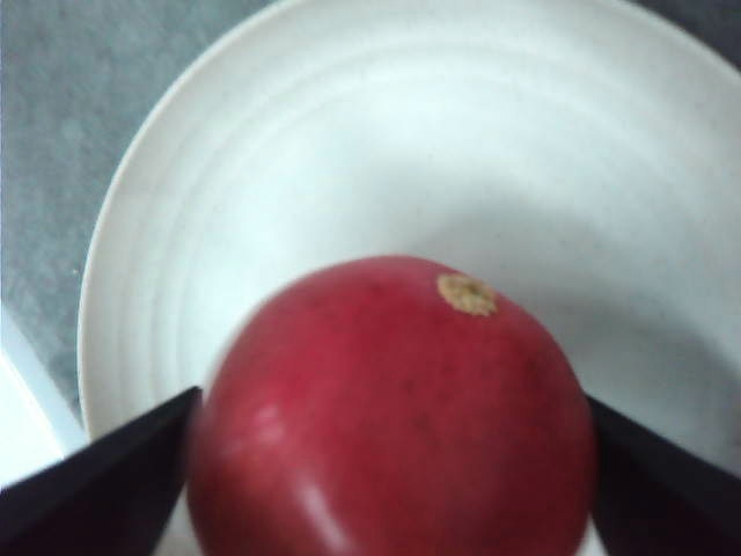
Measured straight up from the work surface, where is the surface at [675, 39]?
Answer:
The surface at [675, 39] is 15 mm above the work surface.
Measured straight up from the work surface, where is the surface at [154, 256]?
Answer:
Measured up from the work surface, the surface at [154, 256] is at 18 mm.
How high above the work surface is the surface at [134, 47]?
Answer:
Measured up from the work surface, the surface at [134, 47] is at 0 mm.
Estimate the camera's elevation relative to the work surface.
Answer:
The lens's height over the work surface is 137 mm.
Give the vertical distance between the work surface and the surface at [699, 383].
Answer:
Relative to the work surface, the height of the surface at [699, 383] is 0 mm.
